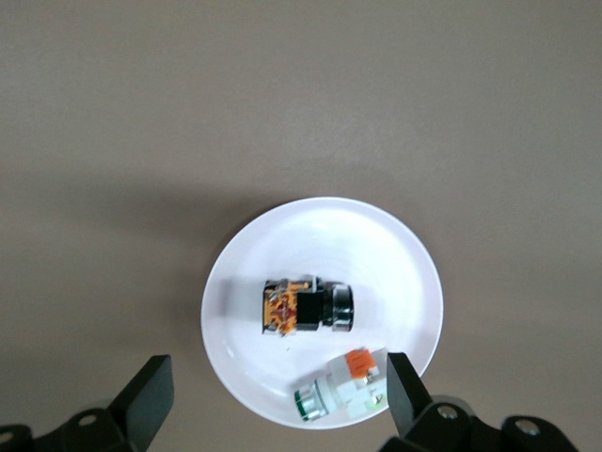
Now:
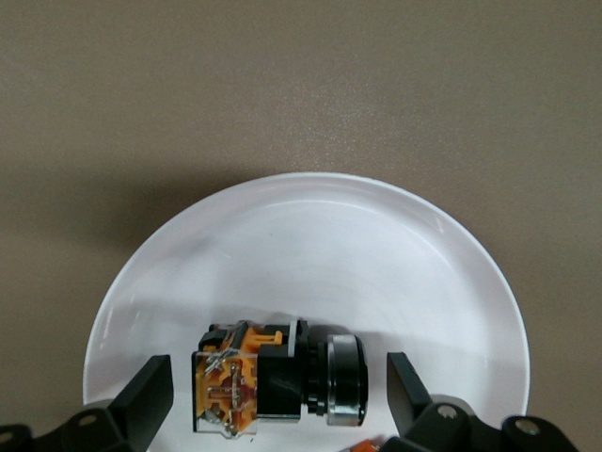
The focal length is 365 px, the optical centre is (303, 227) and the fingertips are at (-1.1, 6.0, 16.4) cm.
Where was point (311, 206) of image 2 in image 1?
[324, 215]
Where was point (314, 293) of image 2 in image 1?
[325, 262]
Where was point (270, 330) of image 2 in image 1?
[301, 282]
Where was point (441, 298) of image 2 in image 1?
[396, 267]
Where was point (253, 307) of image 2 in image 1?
[291, 270]
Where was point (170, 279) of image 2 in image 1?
[245, 254]
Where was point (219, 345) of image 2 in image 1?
[274, 288]
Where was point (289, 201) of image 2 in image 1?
[311, 212]
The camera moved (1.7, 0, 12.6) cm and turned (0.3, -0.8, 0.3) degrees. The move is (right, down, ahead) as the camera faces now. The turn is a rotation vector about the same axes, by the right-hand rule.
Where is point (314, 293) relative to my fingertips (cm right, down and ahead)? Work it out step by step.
Match in image 1: (325, 262)
Lens distortion: small
Corrected for the turn = (325, 262) rotated by (-0.3, 0.8, -0.3) degrees = (330, 264)
Shift in y = 264 − 293 = -29 px
Pixels from centre = 264 − 227 = 37 px
Depth = (focal length × move down − pixels from centre × move ahead) / shift = (365 × 0 − 37 × 12.6) / (-29) = (0 − 466.2) / (-29) = -466.2 / (-29) = 16.1 cm
Right of the camera = (x − centre x) × depth / focal length = (314 − 303) × 16.1 / 365 = 0.5 cm
Down from the camera = (y − centre y) × depth / focal length = (293 − 227) × 16.1 / 365 = 2.9 cm
From the fingertips = (right, down, depth) − fingertips = (0.5, 2.9, 16.1) − (-1.1, 6.0, 16.4) = (1.6, -3.1, -0.3) cm
Between the fingers? no
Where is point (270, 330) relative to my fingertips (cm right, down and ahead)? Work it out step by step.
Match in image 1: (301, 282)
Lens distortion: small
Corrected for the turn = (301, 282) rotated by (-0.3, 0.8, -0.3) degrees = (306, 284)
Shift in y = 284 − 330 = -46 px
Pixels from centre = 284 − 227 = 57 px
Depth = (focal length × move down − pixels from centre × move ahead) / shift = (365 × 0 − 57 × 12.6) / (-46) = (0 − 718.2) / (-46) = -718.2 / (-46) = 15.6 cm
Right of the camera = (x − centre x) × depth / focal length = (270 − 303) × 15.6 / 365 = -1.4 cm
Down from the camera = (y − centre y) × depth / focal length = (330 − 227) × 15.6 / 365 = 4.4 cm
From the fingertips = (right, down, depth) − fingertips = (-1.4, 4.4, 15.6) − (-1.1, 6.0, 16.4) = (-0.3, -1.6, -0.8) cm
Between the fingers? maybe
